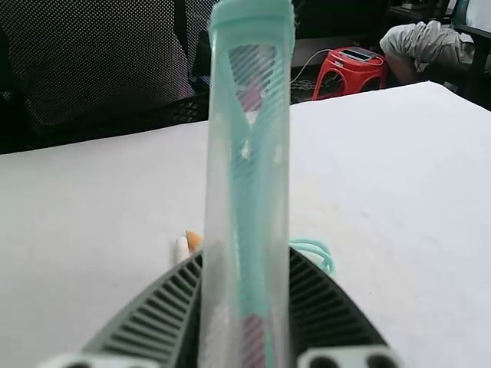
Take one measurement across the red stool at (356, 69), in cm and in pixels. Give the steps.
Real size ≈ 33.9 cm
Edge pixels: (318, 76), (385, 64)
Size in the image = sqrt((385 - 318)^2 + (76 - 64)^2) = 68 px
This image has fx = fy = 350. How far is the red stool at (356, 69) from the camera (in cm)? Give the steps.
Distance = focal length * real size / size in the image = 350 * 33.9 / 68 = 174.5 cm
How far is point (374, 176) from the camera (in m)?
0.46
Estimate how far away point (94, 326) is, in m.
0.27
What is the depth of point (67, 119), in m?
0.63
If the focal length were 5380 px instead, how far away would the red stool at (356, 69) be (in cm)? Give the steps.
Distance = focal length * real size / size in the image = 5380 * 33.9 / 68 = 2682.1 cm
